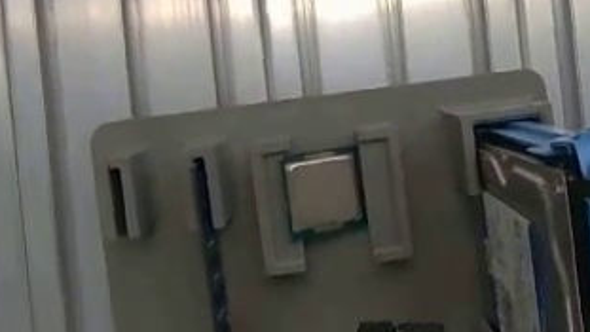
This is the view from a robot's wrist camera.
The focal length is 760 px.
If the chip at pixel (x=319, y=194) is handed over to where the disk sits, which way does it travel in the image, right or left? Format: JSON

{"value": "right"}

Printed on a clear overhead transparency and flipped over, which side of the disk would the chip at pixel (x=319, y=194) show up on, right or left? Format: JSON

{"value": "right"}

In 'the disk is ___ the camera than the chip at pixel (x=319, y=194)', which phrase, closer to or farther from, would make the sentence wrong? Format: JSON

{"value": "farther from"}

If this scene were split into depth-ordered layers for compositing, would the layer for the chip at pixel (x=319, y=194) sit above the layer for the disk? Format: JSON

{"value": "no"}

